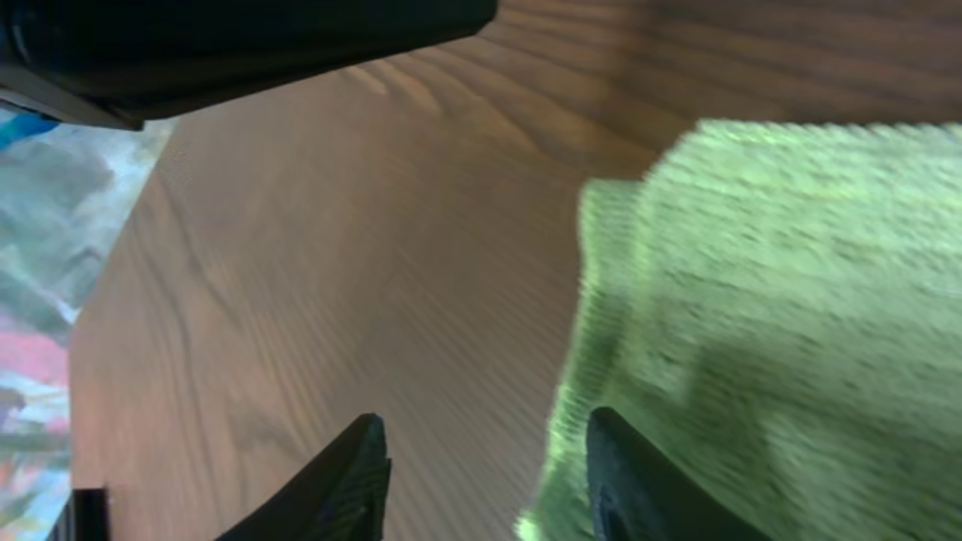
The horizontal and vertical correction to target the green cloth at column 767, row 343 is 5.4 centimetres right and 2.1 centimetres up.
Along the gripper's pointing direction, the green cloth lies ahead of the fingertips by 0.5 centimetres.
